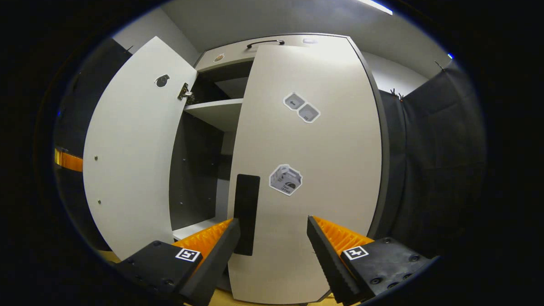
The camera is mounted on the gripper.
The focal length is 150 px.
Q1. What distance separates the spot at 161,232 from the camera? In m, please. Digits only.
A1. 0.253

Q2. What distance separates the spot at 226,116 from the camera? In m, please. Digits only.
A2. 0.438

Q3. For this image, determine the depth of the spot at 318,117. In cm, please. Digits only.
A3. 23.8

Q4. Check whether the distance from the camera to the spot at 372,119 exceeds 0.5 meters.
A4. no

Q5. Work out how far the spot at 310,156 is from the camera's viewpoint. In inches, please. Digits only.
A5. 9.0

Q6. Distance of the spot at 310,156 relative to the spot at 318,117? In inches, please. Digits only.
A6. 3.1

